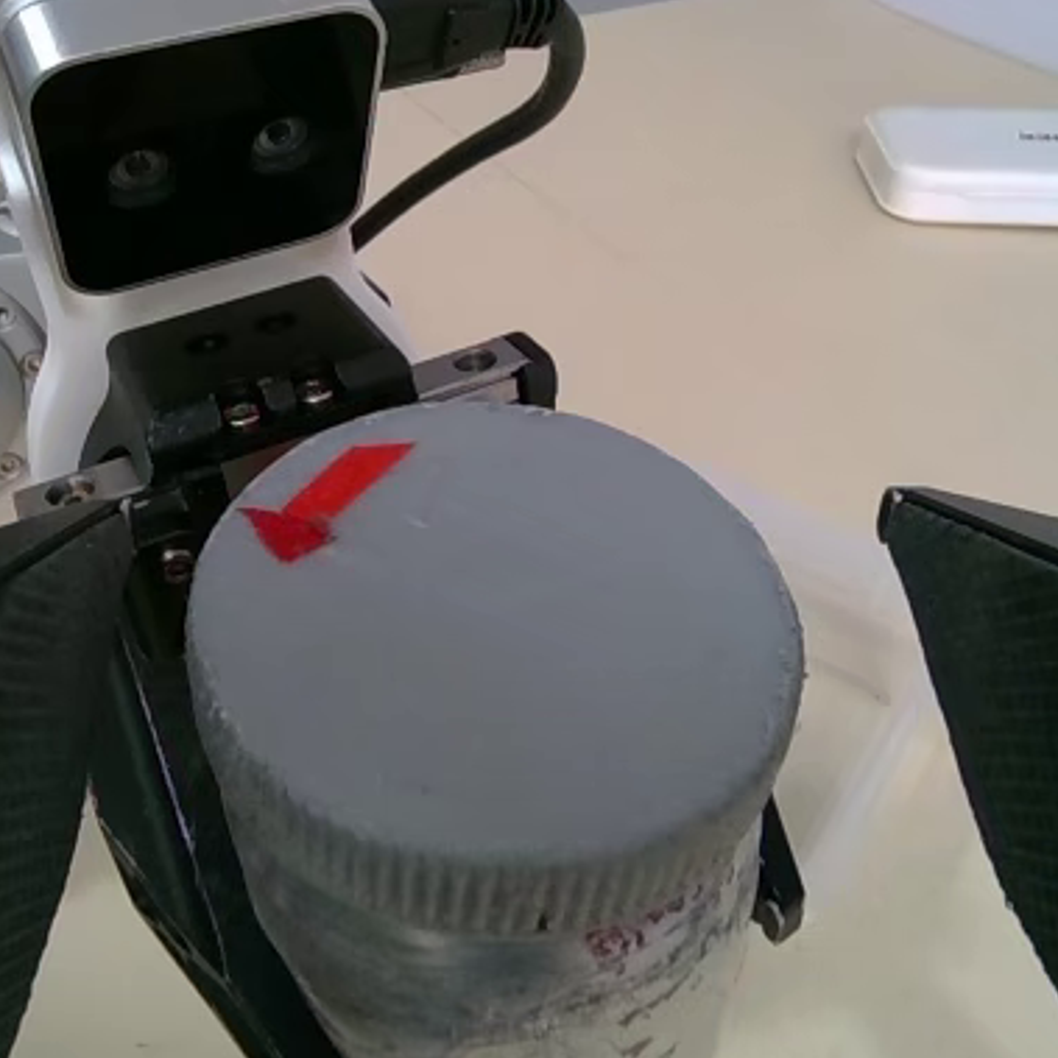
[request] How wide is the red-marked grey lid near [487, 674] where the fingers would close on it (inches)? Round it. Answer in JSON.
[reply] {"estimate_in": 2}
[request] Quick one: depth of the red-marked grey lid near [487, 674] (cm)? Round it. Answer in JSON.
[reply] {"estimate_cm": 8}
